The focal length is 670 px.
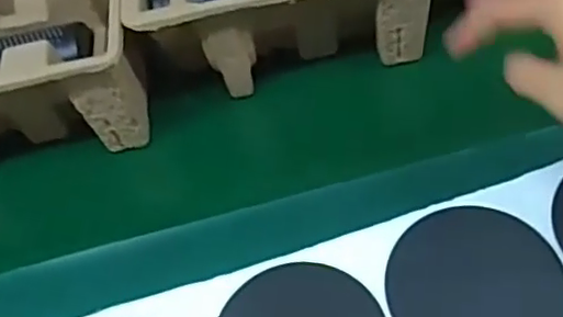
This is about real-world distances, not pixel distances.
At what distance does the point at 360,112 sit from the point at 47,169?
0.270 meters

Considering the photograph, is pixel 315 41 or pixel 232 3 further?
pixel 315 41

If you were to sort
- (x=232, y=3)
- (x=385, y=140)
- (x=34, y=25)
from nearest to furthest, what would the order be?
1. (x=232, y=3)
2. (x=34, y=25)
3. (x=385, y=140)

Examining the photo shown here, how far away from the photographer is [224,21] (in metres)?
0.467

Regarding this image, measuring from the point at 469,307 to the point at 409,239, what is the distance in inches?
1.94

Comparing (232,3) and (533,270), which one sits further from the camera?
(232,3)

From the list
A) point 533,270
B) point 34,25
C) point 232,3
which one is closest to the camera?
point 533,270

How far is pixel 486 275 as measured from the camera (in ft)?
1.223

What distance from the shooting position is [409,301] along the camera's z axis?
14.53 inches

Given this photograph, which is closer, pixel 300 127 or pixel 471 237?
pixel 471 237

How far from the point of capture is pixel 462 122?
0.550m

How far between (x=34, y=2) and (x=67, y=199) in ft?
0.564

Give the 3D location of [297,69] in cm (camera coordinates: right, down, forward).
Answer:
(1.4, -7.6, 56.9)

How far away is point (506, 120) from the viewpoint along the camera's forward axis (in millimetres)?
536

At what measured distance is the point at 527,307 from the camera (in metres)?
0.359

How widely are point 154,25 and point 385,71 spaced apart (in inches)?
8.04

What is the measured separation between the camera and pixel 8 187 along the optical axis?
0.575m

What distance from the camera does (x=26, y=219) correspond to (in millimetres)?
596

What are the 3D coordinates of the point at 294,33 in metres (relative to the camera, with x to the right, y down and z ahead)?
(0.011, -0.102, 0.541)

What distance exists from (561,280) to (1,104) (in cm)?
38.5

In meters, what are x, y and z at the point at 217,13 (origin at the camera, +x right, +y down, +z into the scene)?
(-0.043, -0.098, 0.449)

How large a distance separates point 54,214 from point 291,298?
305mm

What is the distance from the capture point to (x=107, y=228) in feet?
2.000
